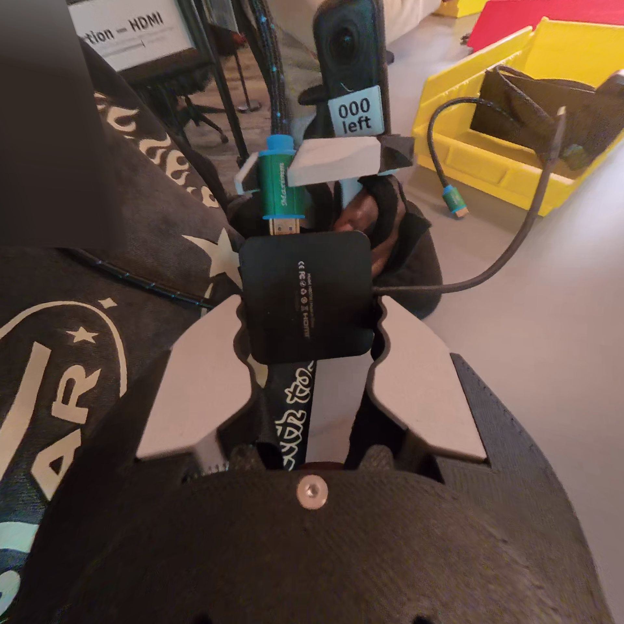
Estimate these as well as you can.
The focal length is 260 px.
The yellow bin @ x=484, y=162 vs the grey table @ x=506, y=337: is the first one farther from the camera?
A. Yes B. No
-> A. Yes
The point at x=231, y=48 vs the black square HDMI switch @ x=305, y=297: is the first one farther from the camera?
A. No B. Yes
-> B. Yes
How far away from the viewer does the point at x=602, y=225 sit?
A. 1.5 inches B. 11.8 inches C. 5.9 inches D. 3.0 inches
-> B. 11.8 inches
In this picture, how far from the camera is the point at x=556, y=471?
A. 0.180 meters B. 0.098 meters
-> A. 0.180 meters
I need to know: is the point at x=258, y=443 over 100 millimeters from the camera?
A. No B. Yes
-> B. Yes
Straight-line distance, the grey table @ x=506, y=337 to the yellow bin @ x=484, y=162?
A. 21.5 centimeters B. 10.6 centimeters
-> A. 21.5 centimeters
